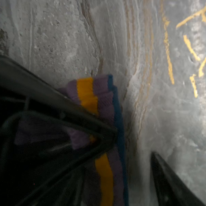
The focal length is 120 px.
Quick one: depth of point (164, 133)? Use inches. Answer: About 3.3 in.
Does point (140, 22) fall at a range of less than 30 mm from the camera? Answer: Nope.
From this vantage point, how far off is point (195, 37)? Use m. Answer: About 0.064 m.
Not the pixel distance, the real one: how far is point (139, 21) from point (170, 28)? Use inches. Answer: About 0.8 in.
